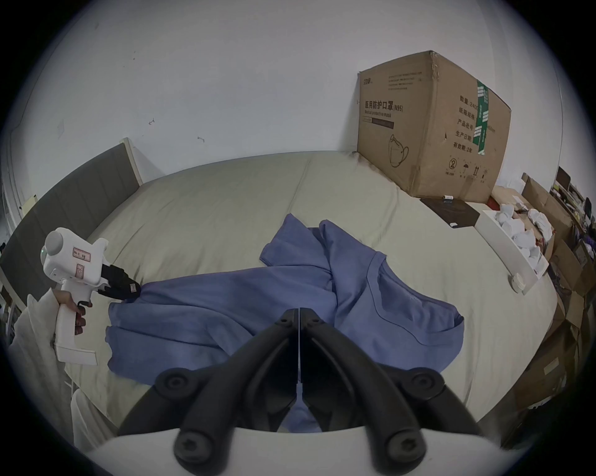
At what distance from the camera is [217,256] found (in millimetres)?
329

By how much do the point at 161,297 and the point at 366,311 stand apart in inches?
13.38

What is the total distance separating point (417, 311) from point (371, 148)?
0.809m

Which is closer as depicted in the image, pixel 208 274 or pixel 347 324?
pixel 347 324

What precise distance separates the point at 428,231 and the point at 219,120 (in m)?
1.096

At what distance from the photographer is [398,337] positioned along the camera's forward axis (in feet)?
0.630

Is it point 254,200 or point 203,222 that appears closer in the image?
point 203,222

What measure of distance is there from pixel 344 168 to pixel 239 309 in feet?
2.185

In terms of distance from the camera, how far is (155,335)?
19.0cm

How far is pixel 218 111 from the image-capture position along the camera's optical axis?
754 millimetres

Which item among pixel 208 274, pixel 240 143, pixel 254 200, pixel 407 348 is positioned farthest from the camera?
pixel 240 143

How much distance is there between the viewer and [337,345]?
2.69 inches

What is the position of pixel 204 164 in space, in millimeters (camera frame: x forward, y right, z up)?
(945, -584, 464)

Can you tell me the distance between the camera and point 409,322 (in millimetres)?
205

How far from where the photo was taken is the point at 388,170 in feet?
2.093

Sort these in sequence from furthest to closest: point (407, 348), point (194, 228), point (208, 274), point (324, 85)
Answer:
1. point (324, 85)
2. point (194, 228)
3. point (208, 274)
4. point (407, 348)

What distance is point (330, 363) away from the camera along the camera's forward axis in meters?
0.062

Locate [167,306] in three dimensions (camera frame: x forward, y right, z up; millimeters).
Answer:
(225, -215, -114)

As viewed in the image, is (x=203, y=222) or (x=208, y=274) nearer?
(x=208, y=274)

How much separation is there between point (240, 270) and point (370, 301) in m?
0.216

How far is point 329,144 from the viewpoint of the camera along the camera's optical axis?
3.085ft

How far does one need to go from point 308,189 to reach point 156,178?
1153mm

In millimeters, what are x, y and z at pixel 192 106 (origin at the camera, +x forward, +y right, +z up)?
(704, -603, 758)
